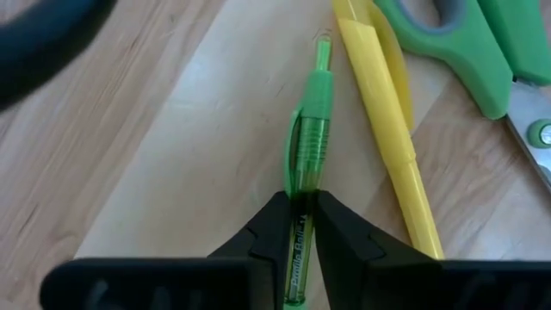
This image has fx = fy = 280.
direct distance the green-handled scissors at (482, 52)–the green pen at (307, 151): 6 centimetres.
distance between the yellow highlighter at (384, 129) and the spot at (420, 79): 2 centimetres.
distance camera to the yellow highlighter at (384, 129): 9 centimetres.
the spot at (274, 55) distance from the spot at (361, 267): 6 centimetres.
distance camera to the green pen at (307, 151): 9 centimetres.
